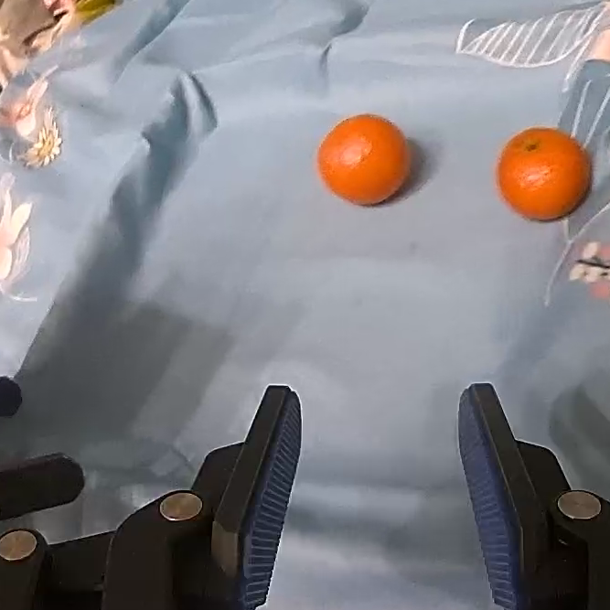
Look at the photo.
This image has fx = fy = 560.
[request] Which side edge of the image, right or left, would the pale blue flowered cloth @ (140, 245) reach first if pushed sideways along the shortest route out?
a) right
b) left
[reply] b
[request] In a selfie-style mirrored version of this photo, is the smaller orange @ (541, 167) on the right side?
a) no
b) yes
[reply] a
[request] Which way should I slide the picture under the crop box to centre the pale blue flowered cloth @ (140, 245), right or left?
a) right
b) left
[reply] a
